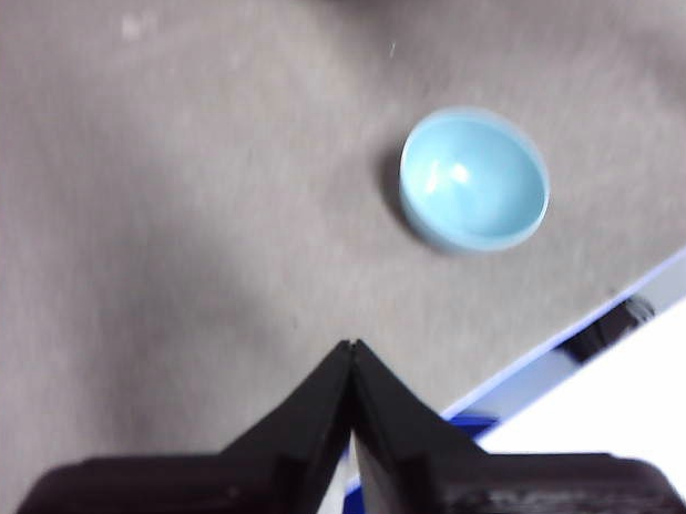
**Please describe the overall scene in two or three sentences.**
A light blue bowl rests on a greyish-brown surface, viewed from above. Two dark gripper fingers extend into the view from the bottom edge. A bright white area, with some blue and black beside it, occupies the lower right corner.

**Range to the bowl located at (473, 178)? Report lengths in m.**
0.440 m, roughly.

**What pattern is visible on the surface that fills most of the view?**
Mottled, with faint pale specks

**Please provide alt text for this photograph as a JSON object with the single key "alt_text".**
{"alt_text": "A light blue bowl on a greyish-brown surface, with dark gripper fingers at the bottom of the view."}

